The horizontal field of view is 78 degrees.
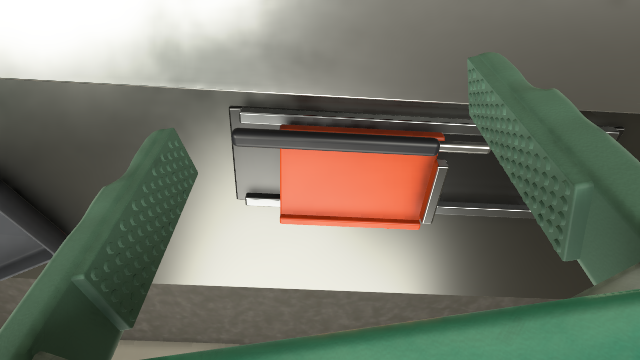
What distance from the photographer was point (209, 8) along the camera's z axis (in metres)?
0.240

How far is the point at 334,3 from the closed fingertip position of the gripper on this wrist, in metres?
0.126

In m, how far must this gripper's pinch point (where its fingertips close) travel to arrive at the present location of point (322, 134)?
0.155

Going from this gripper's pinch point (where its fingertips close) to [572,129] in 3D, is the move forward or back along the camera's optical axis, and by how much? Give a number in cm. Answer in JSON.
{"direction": "back", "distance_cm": 5.8}

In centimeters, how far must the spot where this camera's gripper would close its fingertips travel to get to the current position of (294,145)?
15.7

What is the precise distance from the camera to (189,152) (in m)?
0.361

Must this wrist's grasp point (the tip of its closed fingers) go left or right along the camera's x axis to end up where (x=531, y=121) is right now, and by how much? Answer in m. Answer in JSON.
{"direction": "right", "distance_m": 0.050}

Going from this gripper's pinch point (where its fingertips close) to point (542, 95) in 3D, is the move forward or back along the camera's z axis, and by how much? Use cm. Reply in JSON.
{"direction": "back", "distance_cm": 4.4}

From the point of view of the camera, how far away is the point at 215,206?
0.400 metres

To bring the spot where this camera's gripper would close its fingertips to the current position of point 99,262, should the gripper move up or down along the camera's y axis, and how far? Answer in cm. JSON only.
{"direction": "down", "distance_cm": 4.1}

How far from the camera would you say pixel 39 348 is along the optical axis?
0.080 m

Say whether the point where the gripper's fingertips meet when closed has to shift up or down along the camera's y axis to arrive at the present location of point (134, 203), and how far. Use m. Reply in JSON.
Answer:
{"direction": "down", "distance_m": 0.028}

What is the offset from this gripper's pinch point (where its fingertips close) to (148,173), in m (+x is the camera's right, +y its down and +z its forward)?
(-0.054, 0.019, -0.020)

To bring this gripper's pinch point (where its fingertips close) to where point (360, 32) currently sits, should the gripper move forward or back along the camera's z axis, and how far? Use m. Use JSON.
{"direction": "forward", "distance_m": 0.103}

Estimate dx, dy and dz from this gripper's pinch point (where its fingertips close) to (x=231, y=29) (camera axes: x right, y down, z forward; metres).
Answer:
(-0.055, -0.072, 0.103)

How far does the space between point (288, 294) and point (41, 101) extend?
1441 mm

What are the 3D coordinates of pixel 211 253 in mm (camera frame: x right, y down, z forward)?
(-120, 82, 441)

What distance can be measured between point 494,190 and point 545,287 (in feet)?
0.595

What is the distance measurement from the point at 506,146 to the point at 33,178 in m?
0.423

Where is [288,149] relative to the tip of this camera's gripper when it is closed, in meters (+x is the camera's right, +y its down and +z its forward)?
(-0.026, -0.003, 0.179)
